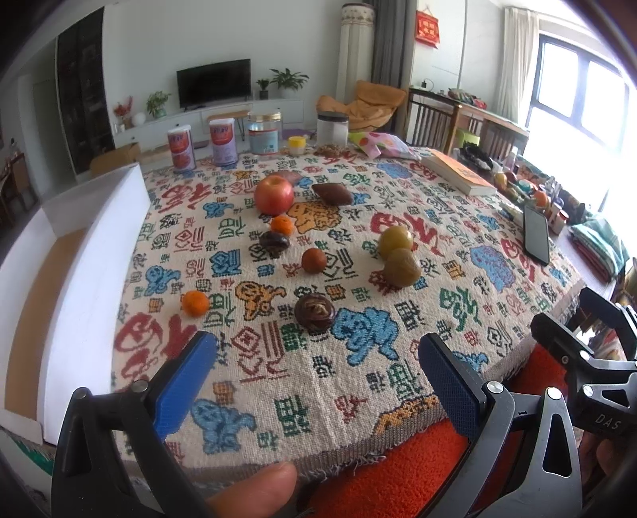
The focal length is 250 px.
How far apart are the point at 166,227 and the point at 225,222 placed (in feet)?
0.372

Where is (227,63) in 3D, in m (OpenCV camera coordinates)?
(-0.973, -2.225, 1.927)

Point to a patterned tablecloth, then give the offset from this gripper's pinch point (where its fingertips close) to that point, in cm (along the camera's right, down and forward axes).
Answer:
(358,379), offset (4.1, 7.4, 8.2)

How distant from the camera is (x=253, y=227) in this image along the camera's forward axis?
37.4 centimetres

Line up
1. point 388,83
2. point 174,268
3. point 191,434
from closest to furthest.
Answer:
point 191,434 < point 174,268 < point 388,83

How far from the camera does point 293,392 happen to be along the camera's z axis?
0.663ft

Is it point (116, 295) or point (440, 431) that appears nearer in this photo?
point (440, 431)

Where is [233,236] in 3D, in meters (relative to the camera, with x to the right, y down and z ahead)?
(-0.125, -0.041, 0.356)

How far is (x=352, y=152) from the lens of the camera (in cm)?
64.6

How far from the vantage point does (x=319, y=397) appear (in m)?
0.197

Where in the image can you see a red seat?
(398, 478)

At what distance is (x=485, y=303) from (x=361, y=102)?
2.425 m

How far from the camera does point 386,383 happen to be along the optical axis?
0.209 meters

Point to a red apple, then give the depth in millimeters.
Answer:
[274,194], 366 millimeters

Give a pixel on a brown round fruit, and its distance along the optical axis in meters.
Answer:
[313,260], 0.292 meters

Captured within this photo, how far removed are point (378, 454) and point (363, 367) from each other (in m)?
0.092

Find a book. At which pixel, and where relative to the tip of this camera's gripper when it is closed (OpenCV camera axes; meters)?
(458, 171), offset (0.373, -0.274, 0.401)

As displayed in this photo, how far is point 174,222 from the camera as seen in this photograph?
0.380 metres

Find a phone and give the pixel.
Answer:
[536,235]

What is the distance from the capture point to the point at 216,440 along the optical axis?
0.162m

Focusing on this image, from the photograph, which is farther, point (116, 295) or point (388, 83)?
point (388, 83)

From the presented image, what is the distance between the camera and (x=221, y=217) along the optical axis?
1.294 feet

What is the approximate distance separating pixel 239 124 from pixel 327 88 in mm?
1152
